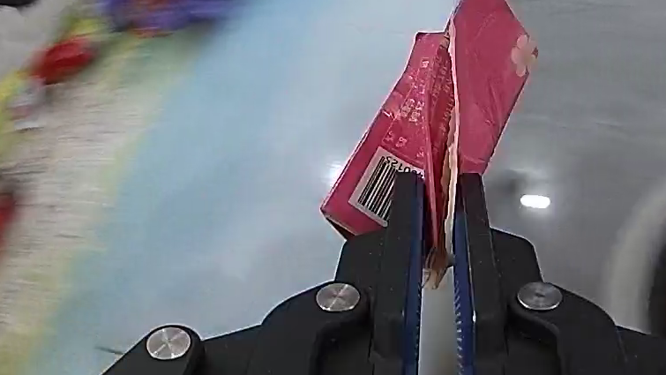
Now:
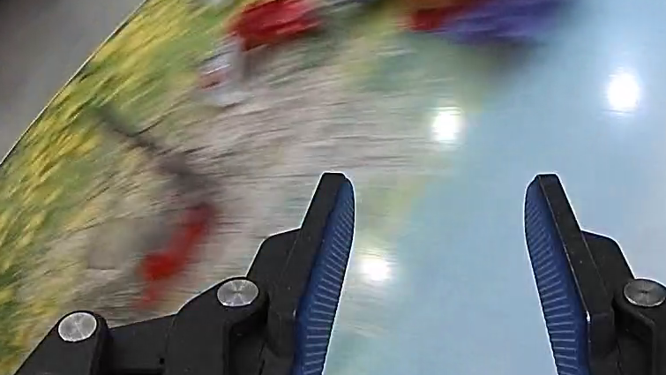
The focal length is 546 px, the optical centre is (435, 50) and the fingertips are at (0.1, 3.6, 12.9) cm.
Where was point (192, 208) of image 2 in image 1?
[0, 196]
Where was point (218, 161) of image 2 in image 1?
[22, 167]
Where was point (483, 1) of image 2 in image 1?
out of view
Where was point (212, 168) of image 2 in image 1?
[18, 173]
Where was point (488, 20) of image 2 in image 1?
[181, 10]
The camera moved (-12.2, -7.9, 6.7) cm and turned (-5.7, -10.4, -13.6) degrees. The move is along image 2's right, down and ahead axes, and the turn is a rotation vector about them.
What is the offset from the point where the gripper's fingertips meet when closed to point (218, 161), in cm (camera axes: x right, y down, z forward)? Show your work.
Same point in image 1: (22, 167)
Lens distortion: large, but it mostly cancels out here
Corrected for the turn = (22, 167) rotated by (5.7, 10.4, 13.6) degrees = (154, 25)
Disparity in y = 25 - 161 = -136 px
Pixels from centre = 25 - 50 = -25 px
Depth = (focal length * move down - pixels from centre * move ahead) / disparity = (546 * (-7.9) - (-25) * 6.7) / (-136) = (-4313.4 - (-167.5)) / (-136) = -4145.9 / (-136) = 30.5 cm
Right of the camera ≈ -13.0 cm
Down from the camera ≈ 6.6 cm
Offset = (right, down, depth) - fingertips = (-13.0, 6.6, 30.5) - (0.1, 3.6, 12.9) = (-13.1, 3.0, 17.6) cm
Between the fingers? no
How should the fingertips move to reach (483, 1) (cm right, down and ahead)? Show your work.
Same point in image 1: out of view, so can't triangulate
Depth by eye ≈ 29.5 cm
Right of the camera = (x - centre x) * depth / focal length = (483 - 435) * 29.5 / 546 = 2.6 cm
Down from the camera = (y - centre y) * depth / focal length = (1 - 50) * 29.5 / 546 = -2.6 cm
Offset = (right, down, depth) - fingertips = (2.6, -2.6, 29.5) - (0.1, 3.6, 12.9) = (2.5, -6.2, 16.6) cm
Between the fingers? no
